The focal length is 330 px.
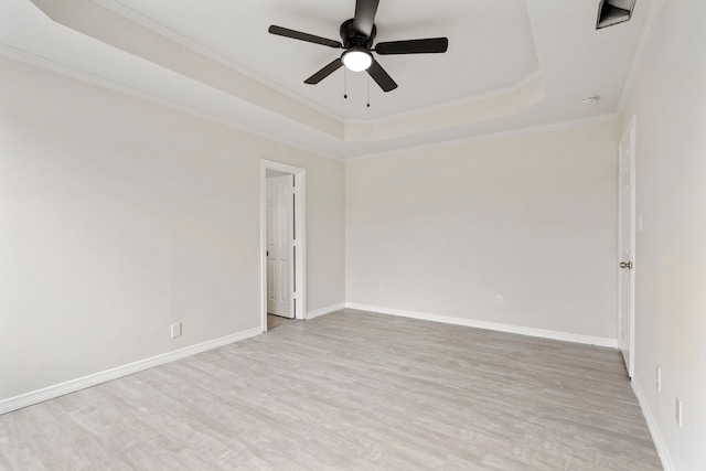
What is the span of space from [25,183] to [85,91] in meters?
0.85

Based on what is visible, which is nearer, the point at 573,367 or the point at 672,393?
the point at 672,393

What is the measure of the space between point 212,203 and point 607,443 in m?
3.75

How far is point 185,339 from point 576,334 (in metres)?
4.23

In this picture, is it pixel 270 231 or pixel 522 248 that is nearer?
pixel 522 248

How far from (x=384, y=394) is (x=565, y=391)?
1.42 meters

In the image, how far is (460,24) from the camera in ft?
7.93

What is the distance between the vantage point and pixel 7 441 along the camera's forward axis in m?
1.95

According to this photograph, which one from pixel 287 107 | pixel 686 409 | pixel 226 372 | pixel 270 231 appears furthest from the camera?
pixel 270 231

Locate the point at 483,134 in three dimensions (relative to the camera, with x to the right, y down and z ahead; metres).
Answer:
(1.67, -1.29, 4.16)

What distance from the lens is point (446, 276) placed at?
14.8ft

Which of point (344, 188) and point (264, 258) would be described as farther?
point (344, 188)

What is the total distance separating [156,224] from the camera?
10.0 feet

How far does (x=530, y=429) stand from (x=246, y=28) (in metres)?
3.41

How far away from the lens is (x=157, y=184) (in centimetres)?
306

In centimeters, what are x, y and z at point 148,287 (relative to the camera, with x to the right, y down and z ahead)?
(-189, 48, 301)

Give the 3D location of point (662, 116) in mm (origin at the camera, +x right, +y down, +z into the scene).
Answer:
(1738, -669, 1833)

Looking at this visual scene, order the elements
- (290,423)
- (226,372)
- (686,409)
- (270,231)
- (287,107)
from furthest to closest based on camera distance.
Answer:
(270,231)
(287,107)
(226,372)
(290,423)
(686,409)

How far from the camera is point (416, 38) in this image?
260 cm

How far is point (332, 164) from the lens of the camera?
17.2 feet

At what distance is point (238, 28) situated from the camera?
2.47m

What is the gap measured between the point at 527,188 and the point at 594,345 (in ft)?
6.22

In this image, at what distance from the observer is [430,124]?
4.06 m
